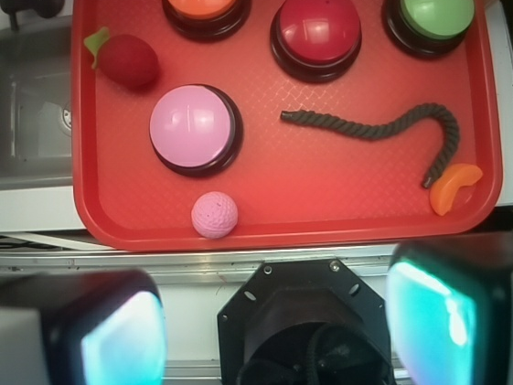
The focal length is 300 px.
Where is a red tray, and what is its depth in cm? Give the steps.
Position in the image: (307, 186)
Edges: (73, 104), (495, 99)
Size in pixels = √((495 − 73)² + (104 − 99)²) = 422 px
Physical size ≈ 41.0 cm
Depth = focal length × physical size ÷ size in pixels = 300 × 41.0 ÷ 422 = 29.1 cm
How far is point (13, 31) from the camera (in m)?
0.297
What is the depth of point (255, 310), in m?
0.262
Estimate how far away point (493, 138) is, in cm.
28.1
